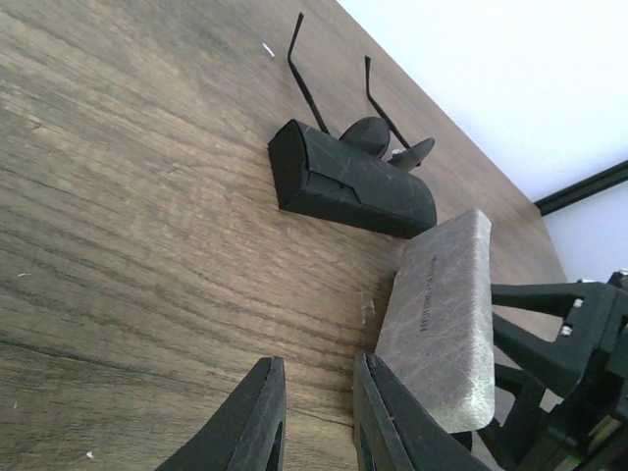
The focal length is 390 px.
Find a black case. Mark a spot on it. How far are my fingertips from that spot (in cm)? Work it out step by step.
Where the fingertips would meet: pixel (320, 379), depth ≈ 9.5 cm
Black case: pixel (328, 181), depth ≈ 25.1 cm
Forward = object depth - fingertip depth = 25.1 - 9.5 = 15.6 cm
Right of the fingertips ≈ 0.6 cm
Down from the fingertips ≈ -7.2 cm
Straight-line distance = sqrt(forward^2 + right^2 + down^2) = sqrt(15.6^2 + 0.6^2 + (-7.2)^2) = 17.2 cm
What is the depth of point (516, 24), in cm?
56.5
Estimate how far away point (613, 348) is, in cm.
18.6
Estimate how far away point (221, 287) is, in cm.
19.6
